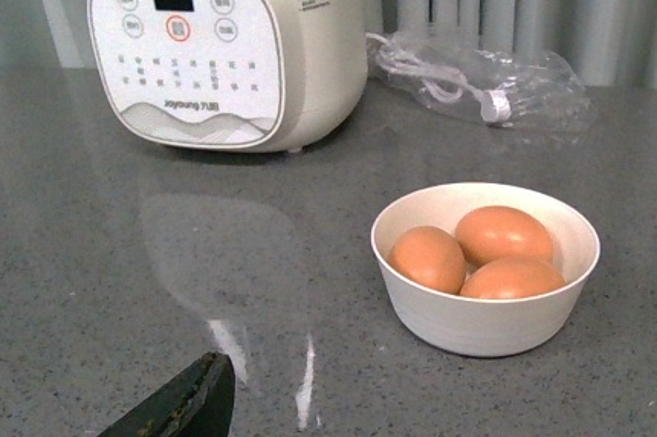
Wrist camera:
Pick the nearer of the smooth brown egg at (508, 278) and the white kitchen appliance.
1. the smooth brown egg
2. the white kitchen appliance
1
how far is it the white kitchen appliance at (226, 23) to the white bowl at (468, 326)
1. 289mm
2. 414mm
1
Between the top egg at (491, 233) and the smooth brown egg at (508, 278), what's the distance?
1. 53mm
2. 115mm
1
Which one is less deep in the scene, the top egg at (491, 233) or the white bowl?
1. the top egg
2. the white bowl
2
